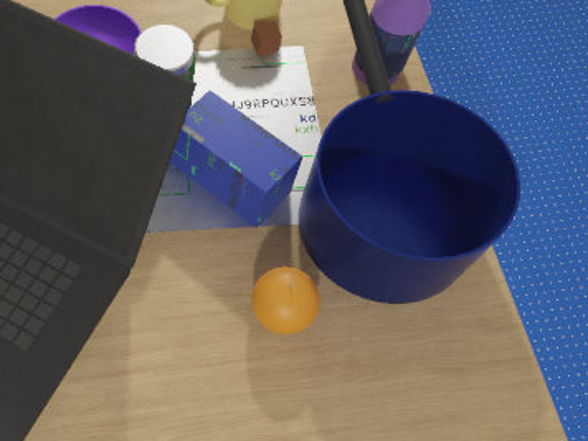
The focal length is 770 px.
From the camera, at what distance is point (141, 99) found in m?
0.740

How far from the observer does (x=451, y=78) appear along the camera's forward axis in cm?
220.3

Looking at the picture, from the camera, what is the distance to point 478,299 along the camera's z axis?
2.920ft

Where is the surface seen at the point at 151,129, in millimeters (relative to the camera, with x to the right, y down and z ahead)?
(-139, -90, 749)

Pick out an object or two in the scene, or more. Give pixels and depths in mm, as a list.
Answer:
- box (235, 159): 829 mm
- block (266, 38): 983 mm
- bottle (398, 20): 914 mm

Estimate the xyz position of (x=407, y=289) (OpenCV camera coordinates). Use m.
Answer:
(0.113, 0.072, 0.834)

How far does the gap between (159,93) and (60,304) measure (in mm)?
247

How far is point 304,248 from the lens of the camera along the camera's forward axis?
882mm

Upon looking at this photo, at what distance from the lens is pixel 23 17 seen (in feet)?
2.416

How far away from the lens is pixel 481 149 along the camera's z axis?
880 millimetres

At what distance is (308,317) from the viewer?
791 mm

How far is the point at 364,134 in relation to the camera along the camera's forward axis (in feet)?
3.002
